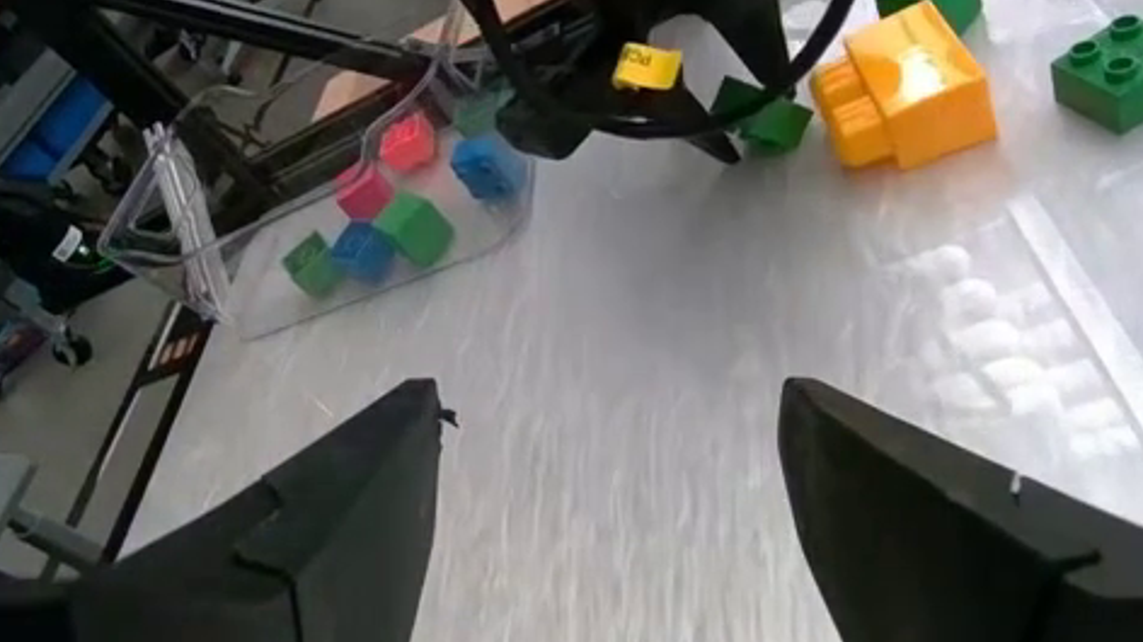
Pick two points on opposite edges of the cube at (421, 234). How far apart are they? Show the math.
Real size ~ 4.4 cm
Opposite edges: (390, 203), (442, 254)
Size in pixels = sqrt((442 - 390)**2 + (254 - 203)**2) = 73 px
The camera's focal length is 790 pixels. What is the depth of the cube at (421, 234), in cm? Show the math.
Depth = focal length * real size / size in pixels = 790 * 4.4 / 73 = 47.6 cm
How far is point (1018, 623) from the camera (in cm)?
6.2
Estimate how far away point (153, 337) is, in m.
2.694
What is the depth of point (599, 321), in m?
0.372
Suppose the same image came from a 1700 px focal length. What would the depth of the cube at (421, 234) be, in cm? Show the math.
Depth = focal length * real size / size in pixels = 1700 * 4.4 / 73 = 102.5 cm
